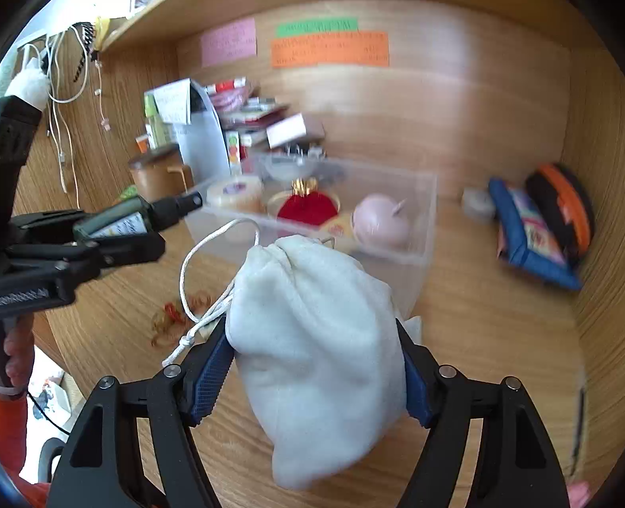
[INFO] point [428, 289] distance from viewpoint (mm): 228
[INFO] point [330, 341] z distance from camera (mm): 81
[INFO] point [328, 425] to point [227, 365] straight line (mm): 47
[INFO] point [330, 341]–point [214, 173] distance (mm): 406
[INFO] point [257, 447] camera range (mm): 123
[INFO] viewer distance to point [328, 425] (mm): 74
